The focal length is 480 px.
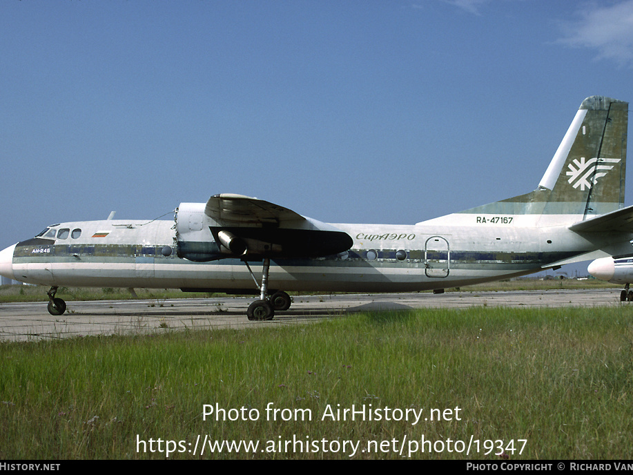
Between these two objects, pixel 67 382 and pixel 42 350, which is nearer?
pixel 67 382

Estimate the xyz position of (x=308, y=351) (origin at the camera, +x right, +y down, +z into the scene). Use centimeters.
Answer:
(-12, 167, 704)

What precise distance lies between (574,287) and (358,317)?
5045 cm

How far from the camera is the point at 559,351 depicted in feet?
22.5

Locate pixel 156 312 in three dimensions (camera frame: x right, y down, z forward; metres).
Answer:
(-6.14, 2.88, 18.64)

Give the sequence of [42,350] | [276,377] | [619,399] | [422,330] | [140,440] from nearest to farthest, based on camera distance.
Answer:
[140,440] → [619,399] → [276,377] → [42,350] → [422,330]

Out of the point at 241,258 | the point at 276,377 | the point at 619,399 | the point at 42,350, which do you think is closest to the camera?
the point at 619,399

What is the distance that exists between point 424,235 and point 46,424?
13.7 m

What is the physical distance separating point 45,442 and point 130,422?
642 millimetres

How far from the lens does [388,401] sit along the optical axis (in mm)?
4605

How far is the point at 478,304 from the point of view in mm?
21856

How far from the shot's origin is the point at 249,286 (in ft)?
53.9

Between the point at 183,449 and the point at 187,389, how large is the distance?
4.71ft

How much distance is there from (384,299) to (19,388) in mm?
23146

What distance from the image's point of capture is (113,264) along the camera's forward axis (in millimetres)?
16361

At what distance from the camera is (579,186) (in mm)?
16334

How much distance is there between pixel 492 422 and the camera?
403cm

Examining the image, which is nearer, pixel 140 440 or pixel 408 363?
pixel 140 440

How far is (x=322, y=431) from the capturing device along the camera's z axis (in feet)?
12.8

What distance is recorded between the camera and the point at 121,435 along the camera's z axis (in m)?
3.74

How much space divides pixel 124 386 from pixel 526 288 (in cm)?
5094

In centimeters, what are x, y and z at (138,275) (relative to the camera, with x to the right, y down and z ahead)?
(-597, 126, 1630)

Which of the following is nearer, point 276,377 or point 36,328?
point 276,377
